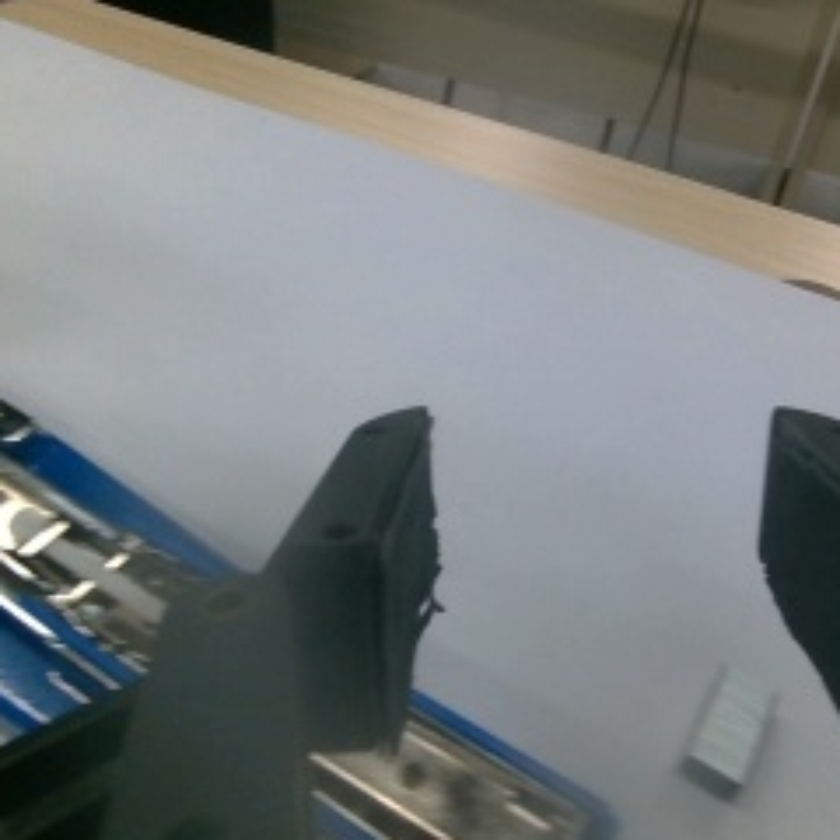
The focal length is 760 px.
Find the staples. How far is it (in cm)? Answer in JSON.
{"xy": [729, 729], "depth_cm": 16.5}
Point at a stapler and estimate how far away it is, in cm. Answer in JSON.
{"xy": [19, 561], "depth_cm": 14.9}
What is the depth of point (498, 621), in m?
0.183
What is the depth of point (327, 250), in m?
0.287
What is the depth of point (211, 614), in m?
0.068
